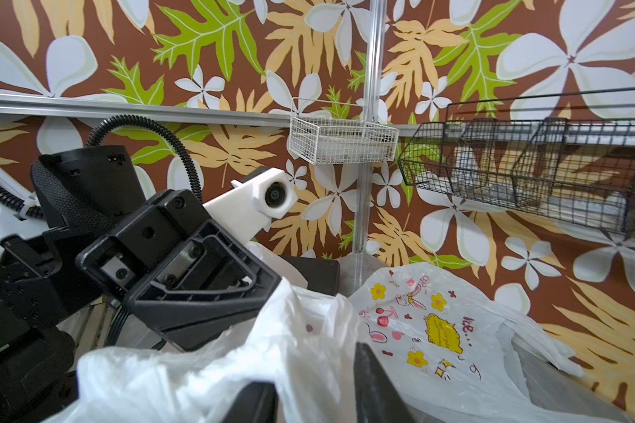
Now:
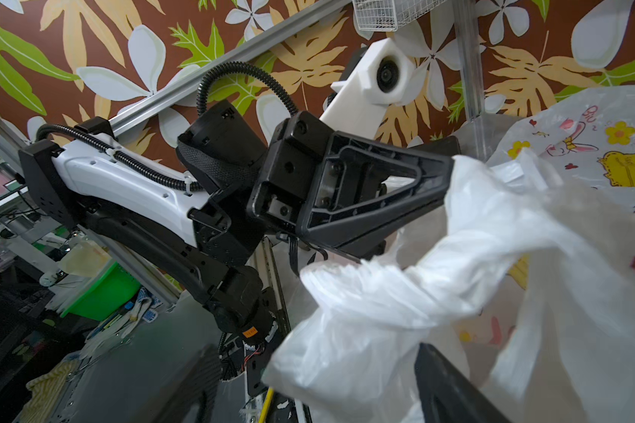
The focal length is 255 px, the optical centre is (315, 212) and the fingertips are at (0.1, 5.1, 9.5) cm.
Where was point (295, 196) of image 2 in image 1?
[141, 263]
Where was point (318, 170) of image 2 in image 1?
[178, 247]
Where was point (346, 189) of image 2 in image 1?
[197, 273]
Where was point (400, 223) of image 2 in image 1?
[227, 321]
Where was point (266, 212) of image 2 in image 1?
[99, 268]
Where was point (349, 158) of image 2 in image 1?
[211, 246]
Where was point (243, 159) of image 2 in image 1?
[114, 207]
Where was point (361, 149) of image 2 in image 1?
[224, 243]
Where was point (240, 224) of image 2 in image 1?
[72, 274]
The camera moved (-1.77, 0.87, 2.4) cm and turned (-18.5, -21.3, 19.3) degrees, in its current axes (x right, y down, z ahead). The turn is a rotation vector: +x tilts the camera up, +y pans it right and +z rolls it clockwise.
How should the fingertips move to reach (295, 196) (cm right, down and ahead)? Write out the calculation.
Match in image 1: (141, 263)
Lens distortion: small, but non-square pixels can throw off triangulation
Depth ≈ 16.2 cm
Right of the camera = (x - centre x) × depth / focal length = (295 - 315) × 16.2 / 255 = -1.3 cm
Down from the camera = (y - centre y) × depth / focal length = (196 - 212) × 16.2 / 255 = -1.0 cm
From the fingertips = (right, down, depth) - fingertips = (-1.3, -1.0, 16.2) - (0.1, 5.1, 9.5) = (-1.4, -6.1, 6.7) cm
Between the fingers? no
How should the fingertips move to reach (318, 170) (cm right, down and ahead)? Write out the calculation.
Match in image 1: (178, 247)
Lens distortion: small, but non-square pixels can throw off triangulation
Depth ≈ 16.0 cm
Right of the camera = (x - centre x) × depth / focal length = (318 - 315) × 16.0 / 255 = 0.2 cm
Down from the camera = (y - centre y) × depth / focal length = (170 - 212) × 16.0 / 255 = -2.6 cm
From the fingertips = (right, down, depth) - fingertips = (0.2, -2.6, 16.0) - (0.1, 5.1, 9.5) = (0.1, -7.7, 6.5) cm
Between the fingers? no
